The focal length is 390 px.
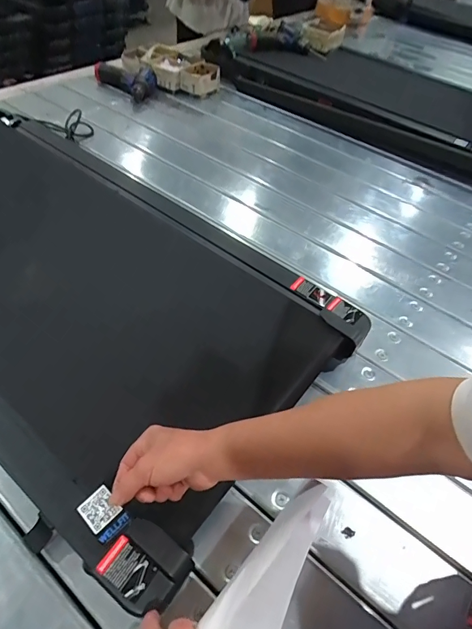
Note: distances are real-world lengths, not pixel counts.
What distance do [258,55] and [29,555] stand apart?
1.564 meters

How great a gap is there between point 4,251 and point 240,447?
0.590m

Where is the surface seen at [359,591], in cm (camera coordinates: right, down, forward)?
(13.9, 31.3, 44.1)

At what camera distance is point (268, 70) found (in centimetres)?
138.9

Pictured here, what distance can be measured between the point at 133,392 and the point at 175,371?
0.090 meters

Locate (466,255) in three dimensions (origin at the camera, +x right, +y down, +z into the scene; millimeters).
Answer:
(516, -132, 873)

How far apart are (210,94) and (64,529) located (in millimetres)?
1346

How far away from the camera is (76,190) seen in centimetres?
67.1

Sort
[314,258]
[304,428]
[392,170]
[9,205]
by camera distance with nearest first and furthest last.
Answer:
[304,428], [9,205], [314,258], [392,170]

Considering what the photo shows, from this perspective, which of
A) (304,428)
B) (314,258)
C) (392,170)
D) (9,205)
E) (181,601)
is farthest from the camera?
(392,170)

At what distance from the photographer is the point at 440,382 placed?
30.2 cm

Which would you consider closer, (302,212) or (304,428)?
(304,428)

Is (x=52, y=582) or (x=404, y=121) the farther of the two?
(x=404, y=121)

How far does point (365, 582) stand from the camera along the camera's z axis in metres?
0.446

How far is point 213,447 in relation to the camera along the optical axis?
349mm

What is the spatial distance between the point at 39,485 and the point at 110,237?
427mm

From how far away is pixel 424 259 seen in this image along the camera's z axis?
0.841 metres

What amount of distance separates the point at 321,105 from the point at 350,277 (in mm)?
715

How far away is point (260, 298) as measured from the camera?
0.639 meters

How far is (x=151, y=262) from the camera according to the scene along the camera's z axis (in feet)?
2.299

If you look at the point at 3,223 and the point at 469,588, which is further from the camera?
the point at 3,223

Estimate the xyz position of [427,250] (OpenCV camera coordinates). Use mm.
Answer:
(424, -142, 863)

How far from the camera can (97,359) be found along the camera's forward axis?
2.408 ft
